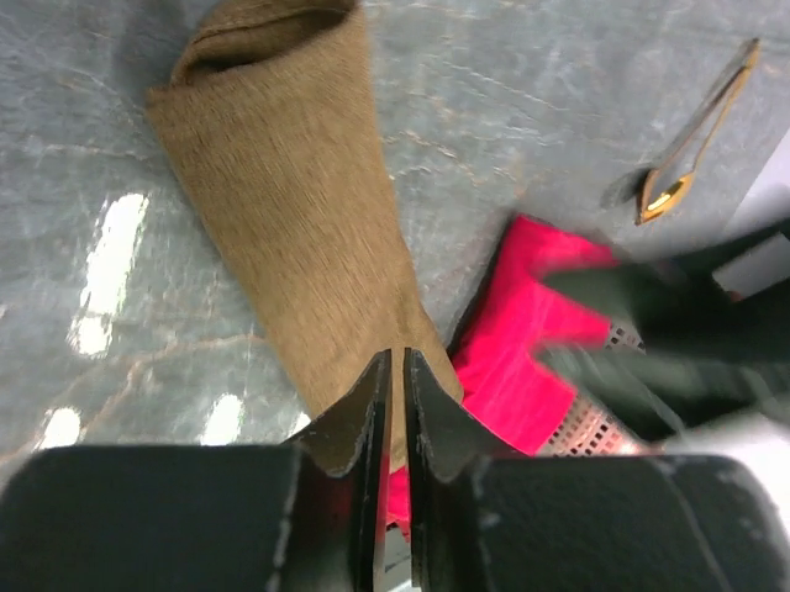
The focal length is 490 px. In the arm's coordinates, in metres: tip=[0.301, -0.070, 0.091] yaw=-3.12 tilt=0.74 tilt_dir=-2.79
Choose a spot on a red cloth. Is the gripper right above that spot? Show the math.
Red cloth: at (514, 395)
Where the gripper would land: (284, 265)
Gap right in the image ≈ 0.182 m
Gap up in the image ≈ -0.213 m
Image right, in the arm's axes = (cos(yaw), sin(yaw)) = (cos(-3.12), sin(-3.12)) = (-1.000, -0.022)
Image up, in the arm's axes = (-sin(yaw), cos(yaw)) = (0.022, -1.000)
Move = gap right × image right + gap up × image up = 0.182 × (-1.000, -0.022) + (-0.213) × (0.022, -1.000) = (-0.187, 0.209) m
New position = tip + move = (0.301, -0.070) + (-0.187, 0.209) = (0.114, 0.139) m
Length of the move = √((-0.187)² + 0.209²) = 0.280 m
Lined up (within 0.02 m)? 0.280 ≥ 0.02, so no
